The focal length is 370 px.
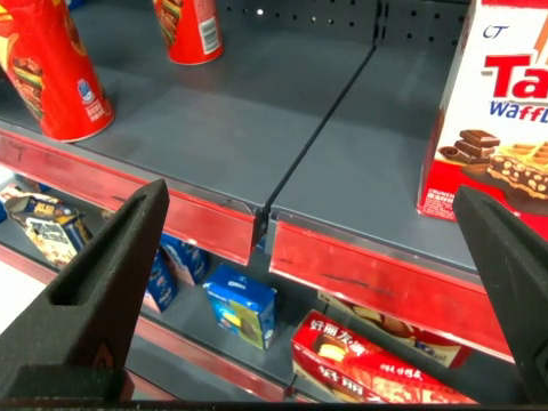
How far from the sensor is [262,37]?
1.578 ft

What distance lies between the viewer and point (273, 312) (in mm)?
587

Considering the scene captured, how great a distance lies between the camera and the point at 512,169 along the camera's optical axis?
0.214 meters

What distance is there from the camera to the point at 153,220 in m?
0.109

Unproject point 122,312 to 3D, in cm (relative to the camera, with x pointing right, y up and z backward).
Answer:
(-3.5, -2.5, -8.7)

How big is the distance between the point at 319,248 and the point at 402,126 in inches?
6.00

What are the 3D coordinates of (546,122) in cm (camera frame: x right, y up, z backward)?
(14.2, 4.3, -18.8)

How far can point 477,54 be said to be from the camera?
179 millimetres

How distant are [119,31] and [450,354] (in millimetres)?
675

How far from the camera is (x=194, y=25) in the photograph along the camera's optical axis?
0.412 meters

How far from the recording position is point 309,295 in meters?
0.682

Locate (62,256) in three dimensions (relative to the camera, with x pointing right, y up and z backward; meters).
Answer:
(-0.391, -0.094, -0.704)

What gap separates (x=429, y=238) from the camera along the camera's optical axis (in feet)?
0.831

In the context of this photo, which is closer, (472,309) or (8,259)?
(472,309)

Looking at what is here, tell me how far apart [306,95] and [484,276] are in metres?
0.313

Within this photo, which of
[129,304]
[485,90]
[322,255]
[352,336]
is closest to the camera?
[129,304]

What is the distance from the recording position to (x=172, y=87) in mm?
412

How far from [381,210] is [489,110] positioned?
0.102 meters

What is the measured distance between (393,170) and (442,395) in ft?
1.089

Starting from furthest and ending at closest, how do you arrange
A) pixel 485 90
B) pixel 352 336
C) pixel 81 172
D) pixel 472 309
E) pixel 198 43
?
pixel 352 336, pixel 198 43, pixel 81 172, pixel 472 309, pixel 485 90

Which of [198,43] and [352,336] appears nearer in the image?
[198,43]

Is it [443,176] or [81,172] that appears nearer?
[443,176]

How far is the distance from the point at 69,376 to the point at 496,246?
0.324ft
